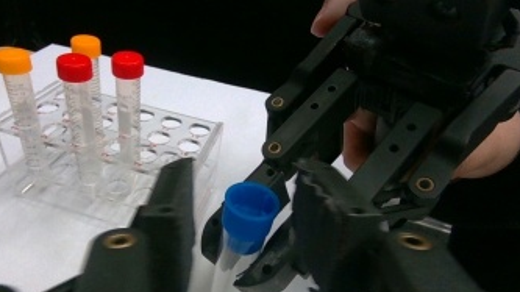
### Would a camera move just long enough to touch the red cap seen at 127,61 be too short to touch the blue-capped tube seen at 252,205?
no

### Turned a quarter turn clockwise, would the blue-capped tube sit above the red cap seen at 127,61 in the picture?
no

### After rotating the image 360 degrees, is the red cap seen at 127,61 on the left or right of the blue-capped tube?
left

